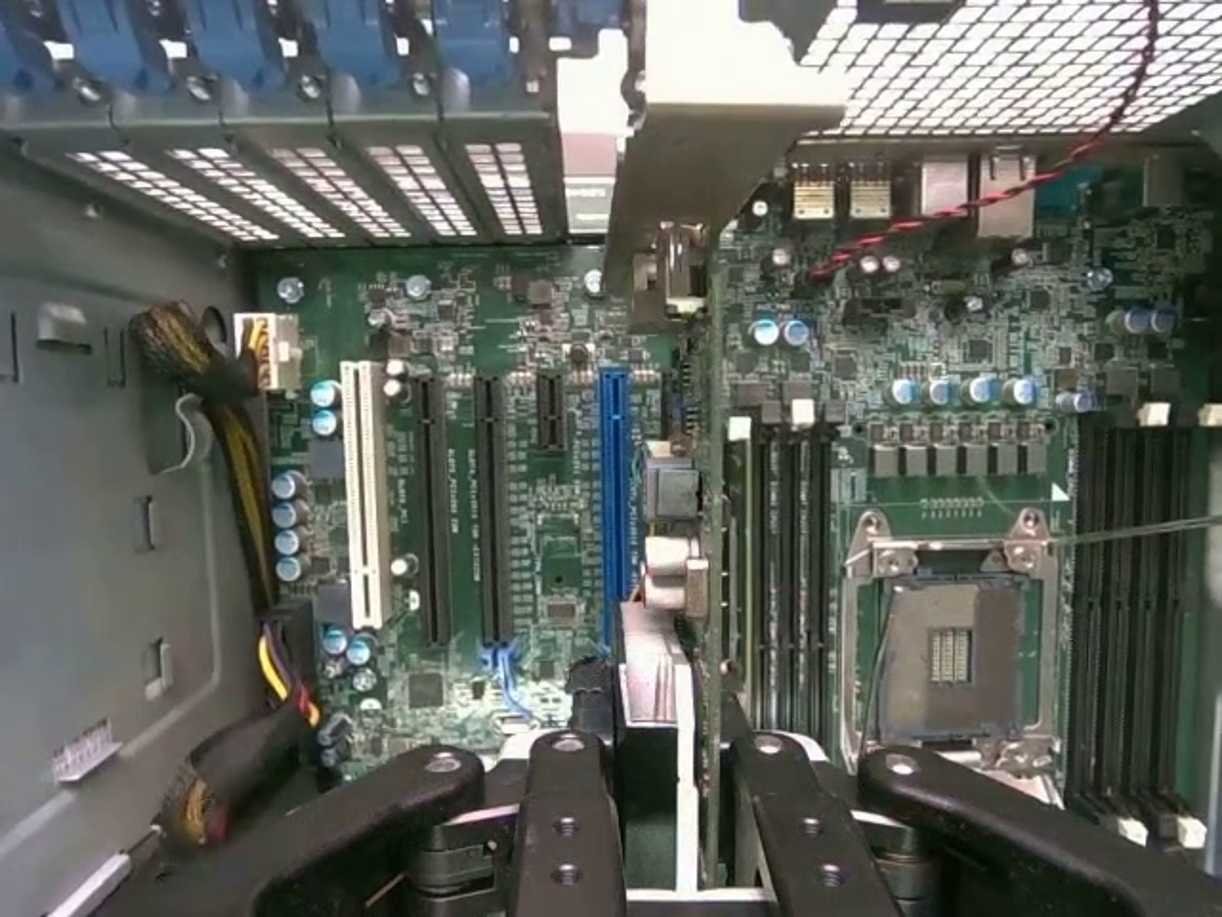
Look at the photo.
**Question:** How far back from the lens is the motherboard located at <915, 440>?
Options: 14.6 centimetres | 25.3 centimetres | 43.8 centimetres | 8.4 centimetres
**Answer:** 25.3 centimetres

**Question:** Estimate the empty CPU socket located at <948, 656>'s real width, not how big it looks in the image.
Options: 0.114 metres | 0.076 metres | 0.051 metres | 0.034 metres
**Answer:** 0.076 metres

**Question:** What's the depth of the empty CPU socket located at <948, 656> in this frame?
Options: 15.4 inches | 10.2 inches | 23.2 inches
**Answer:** 10.2 inches

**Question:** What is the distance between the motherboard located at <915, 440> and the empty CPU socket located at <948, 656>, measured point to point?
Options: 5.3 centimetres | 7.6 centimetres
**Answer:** 7.6 centimetres

